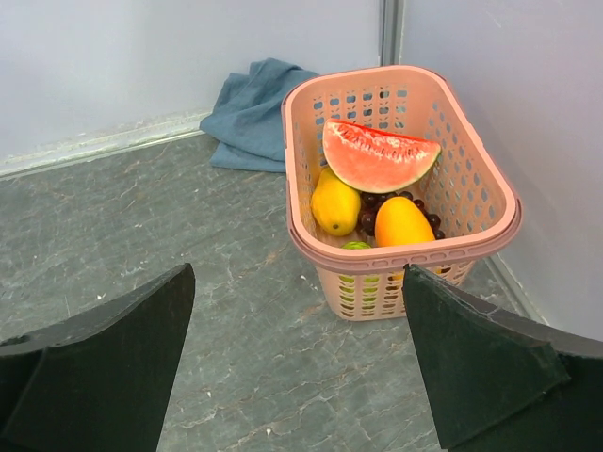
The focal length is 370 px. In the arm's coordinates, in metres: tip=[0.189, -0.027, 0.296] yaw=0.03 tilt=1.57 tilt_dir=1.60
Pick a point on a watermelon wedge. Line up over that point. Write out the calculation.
Watermelon wedge: pixel (375, 160)
Spot straight below the gripper: (339, 421)
Error right in the image ~ 0.069 m
Error up in the image ~ 0.278 m
Image right, in the arm's axes = (cos(yaw), sin(yaw)) = (cos(0.03), sin(0.03)) = (1.000, 0.030)
Image up, in the arm's axes = (-sin(yaw), cos(yaw)) = (-0.030, 1.000)
Move = error right * image right + error up * image up = 0.069 * (1.000, 0.030) + 0.278 * (-0.030, 1.000) = (0.061, 0.280) m
Target = tip + move = (0.189, -0.027) + (0.061, 0.280) = (0.250, 0.253) m
Distance to move = sqrt(0.061**2 + 0.280**2) = 0.287 m
Lined up to begin with (within 0.02 m)? 0.287 >= 0.02, so no
